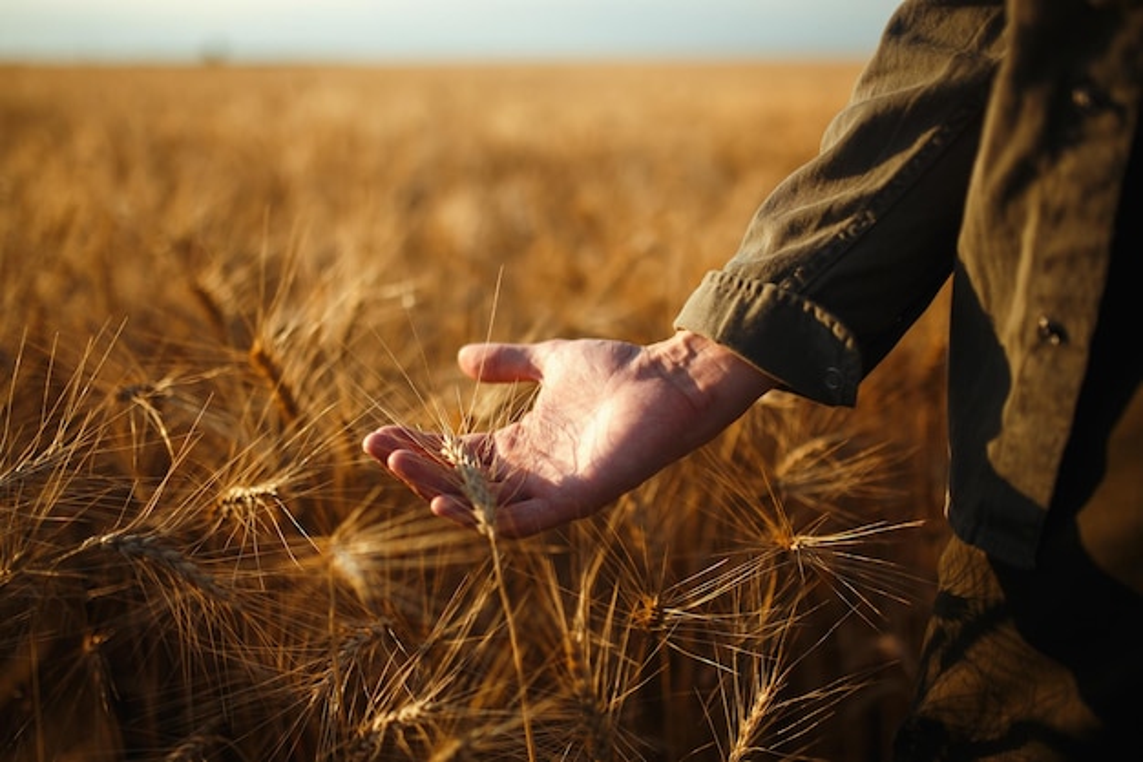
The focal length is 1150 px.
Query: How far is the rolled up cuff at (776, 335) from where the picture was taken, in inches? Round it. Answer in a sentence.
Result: The rolled up cuff at (776, 335) sits 28 inches from the camera.
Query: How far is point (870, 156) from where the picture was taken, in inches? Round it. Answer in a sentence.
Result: Point (870, 156) sits 28 inches from the camera.
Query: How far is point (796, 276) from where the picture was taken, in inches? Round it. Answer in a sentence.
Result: Point (796, 276) sits 28 inches from the camera.
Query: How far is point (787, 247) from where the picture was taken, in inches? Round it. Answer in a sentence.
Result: Point (787, 247) sits 28 inches from the camera.
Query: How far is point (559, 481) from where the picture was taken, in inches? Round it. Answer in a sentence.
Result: Point (559, 481) sits 29 inches from the camera.
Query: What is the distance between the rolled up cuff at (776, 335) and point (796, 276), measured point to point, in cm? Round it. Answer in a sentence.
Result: From the rolled up cuff at (776, 335) to point (796, 276) it is 4 centimeters.
